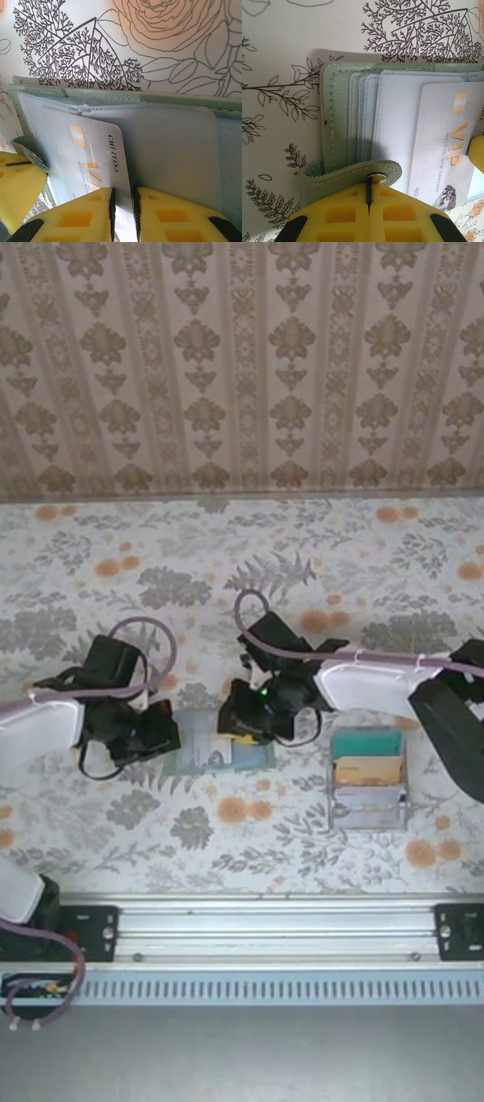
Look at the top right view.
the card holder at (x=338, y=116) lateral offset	Left by 0.013m.
